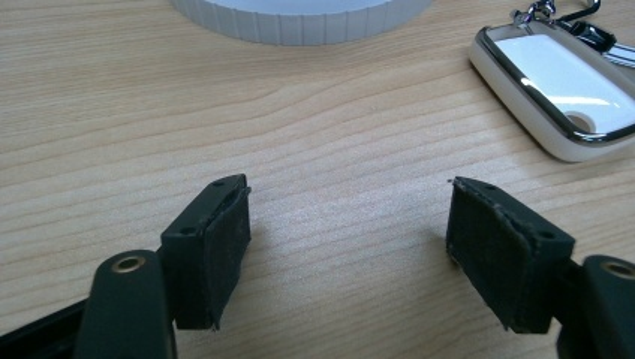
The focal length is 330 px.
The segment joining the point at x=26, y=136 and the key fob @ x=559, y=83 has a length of 20.6 centimetres.
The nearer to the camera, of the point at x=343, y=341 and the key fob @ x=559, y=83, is the point at x=343, y=341.
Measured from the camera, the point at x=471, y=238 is 8.1 centimetres away.
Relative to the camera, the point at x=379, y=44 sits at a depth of 15.5 centimetres.
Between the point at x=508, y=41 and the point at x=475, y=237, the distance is 10.0 centimetres.
